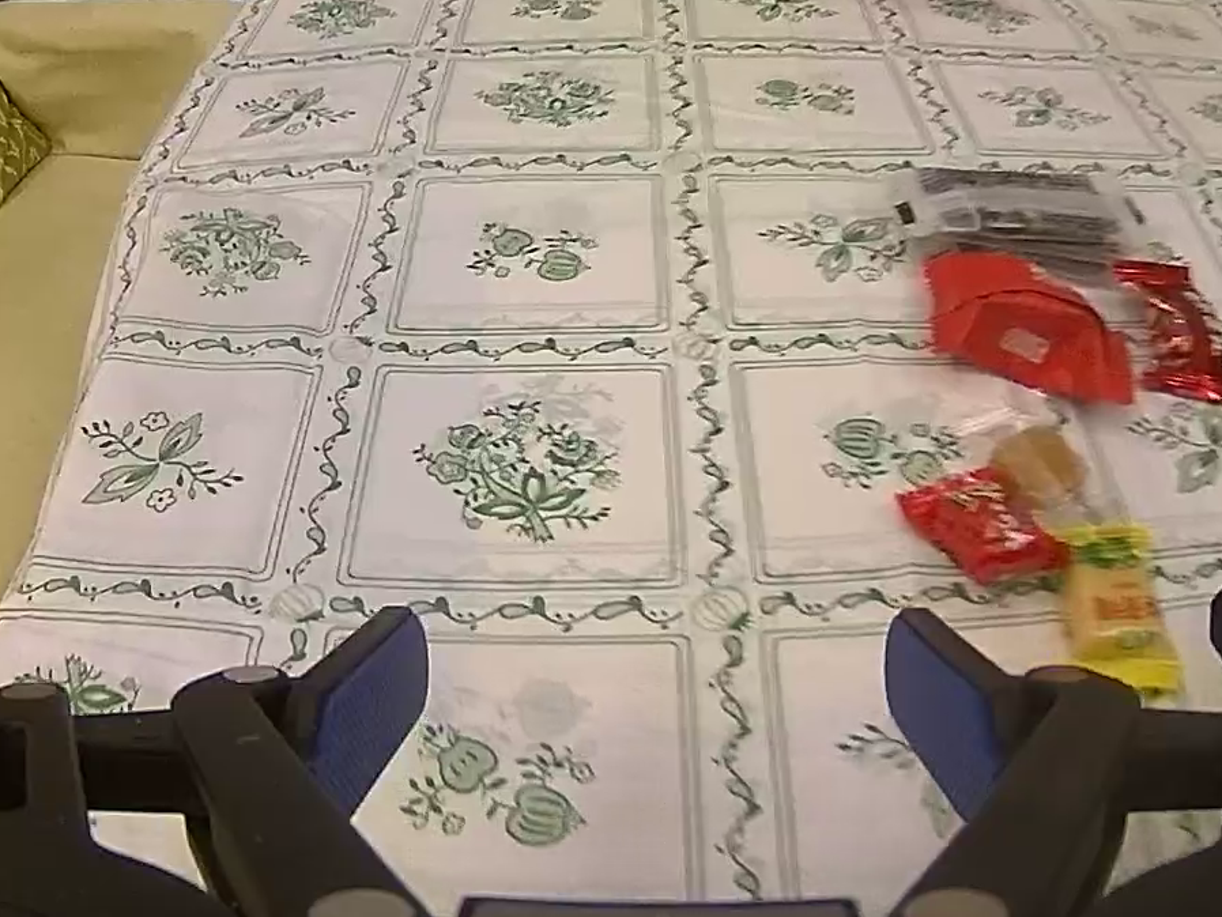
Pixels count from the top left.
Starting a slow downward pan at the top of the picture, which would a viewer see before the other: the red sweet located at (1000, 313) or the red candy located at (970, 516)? The red sweet.
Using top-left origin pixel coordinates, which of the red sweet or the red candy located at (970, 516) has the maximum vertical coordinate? The red candy.
